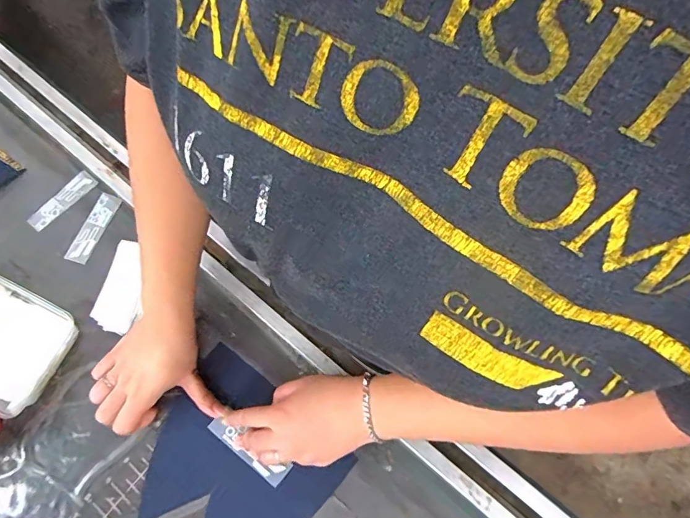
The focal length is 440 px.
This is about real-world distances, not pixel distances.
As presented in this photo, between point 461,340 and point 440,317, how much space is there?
0.014m

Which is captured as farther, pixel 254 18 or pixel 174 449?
pixel 174 449

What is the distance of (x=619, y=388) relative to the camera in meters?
0.183

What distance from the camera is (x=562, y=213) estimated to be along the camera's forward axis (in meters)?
0.158

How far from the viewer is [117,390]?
0.425 meters

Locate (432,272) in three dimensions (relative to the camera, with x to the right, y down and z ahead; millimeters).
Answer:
(36, 6, 188)

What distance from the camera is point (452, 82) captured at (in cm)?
15.6

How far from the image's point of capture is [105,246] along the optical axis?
0.531 metres

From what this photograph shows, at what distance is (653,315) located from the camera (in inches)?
6.73

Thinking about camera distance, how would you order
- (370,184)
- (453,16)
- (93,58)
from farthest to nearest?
1. (93,58)
2. (370,184)
3. (453,16)

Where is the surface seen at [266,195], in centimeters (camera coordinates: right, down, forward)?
(-3.8, -3.0, 20.7)

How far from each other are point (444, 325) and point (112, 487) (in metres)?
0.434

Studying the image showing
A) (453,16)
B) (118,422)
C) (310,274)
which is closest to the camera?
(453,16)

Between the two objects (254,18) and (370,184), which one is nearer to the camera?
(254,18)

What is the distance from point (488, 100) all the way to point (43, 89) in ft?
2.218

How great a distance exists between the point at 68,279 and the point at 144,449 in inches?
8.62

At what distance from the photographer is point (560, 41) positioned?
0.138m

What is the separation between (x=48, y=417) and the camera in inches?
18.24

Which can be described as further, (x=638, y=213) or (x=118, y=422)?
(x=118, y=422)

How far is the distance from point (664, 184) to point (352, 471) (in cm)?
41.3

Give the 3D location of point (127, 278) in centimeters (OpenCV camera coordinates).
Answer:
(-26.3, 2.4, 51.5)

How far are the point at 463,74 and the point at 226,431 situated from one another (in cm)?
43.4

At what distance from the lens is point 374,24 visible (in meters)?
0.154
